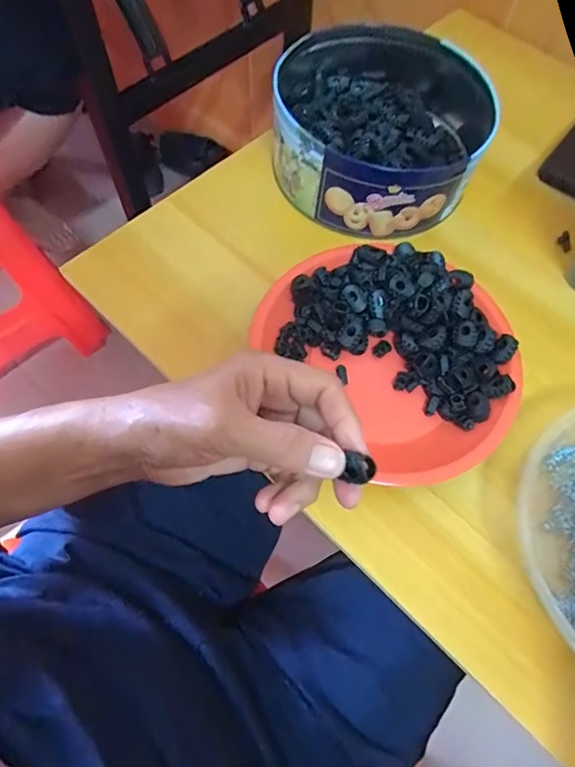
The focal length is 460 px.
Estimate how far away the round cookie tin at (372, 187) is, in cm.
43.2
